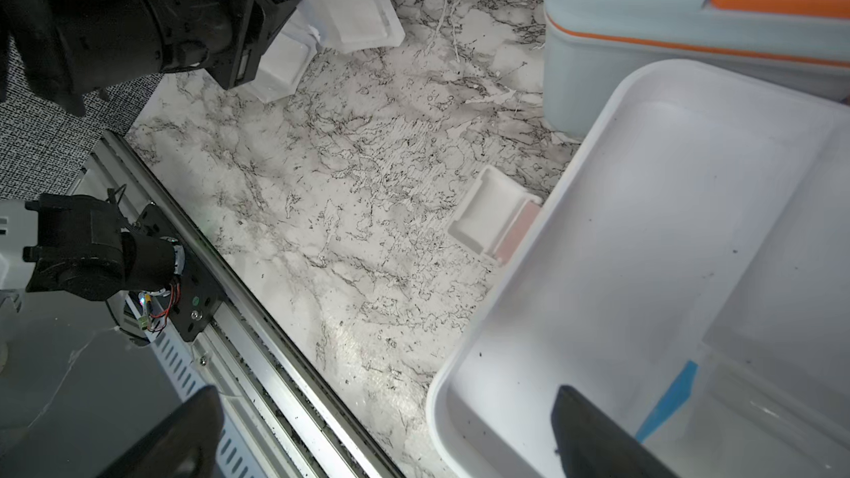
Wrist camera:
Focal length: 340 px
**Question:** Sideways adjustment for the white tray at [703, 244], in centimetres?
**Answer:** 15.4 cm right

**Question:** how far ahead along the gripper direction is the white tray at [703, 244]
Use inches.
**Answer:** 3.2 in

